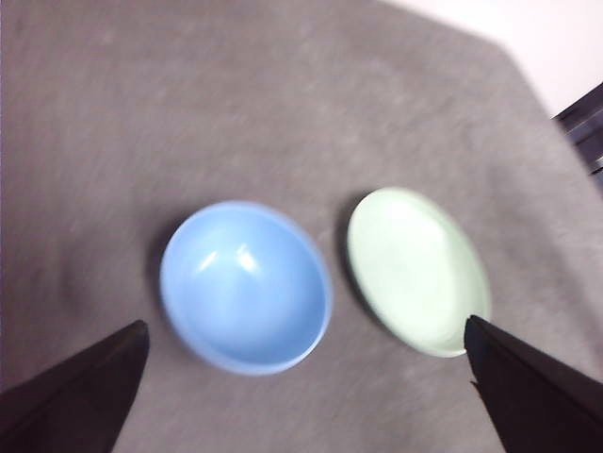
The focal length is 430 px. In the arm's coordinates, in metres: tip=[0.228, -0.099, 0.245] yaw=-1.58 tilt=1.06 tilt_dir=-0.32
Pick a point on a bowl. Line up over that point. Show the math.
Bowl: at (246, 286)
Where the gripper would land: (148, 447)
Offset right in the picture ~ 0.054 m
Offset up in the picture ~ 0.129 m
Picture right, in the arm's axes = (cos(yaw), sin(yaw)) = (cos(-1.58), sin(-1.58)) = (-0.009, -1.000)
Picture up, in the arm's axes = (-sin(yaw), cos(yaw)) = (1.000, -0.009)
Move = offset right * picture right + offset up * picture up = 0.054 * (-0.009, -1.000) + 0.129 * (1.000, -0.009) = (0.129, -0.055) m
Goal = tip + move = (0.228, -0.099) + (0.129, -0.055) = (0.357, -0.154) m
Distance to move = sqrt(0.129**2 + (-0.055)**2) = 0.140 m
Lined up to begin with (within 0.02 m)? 0.140 >= 0.02, so no
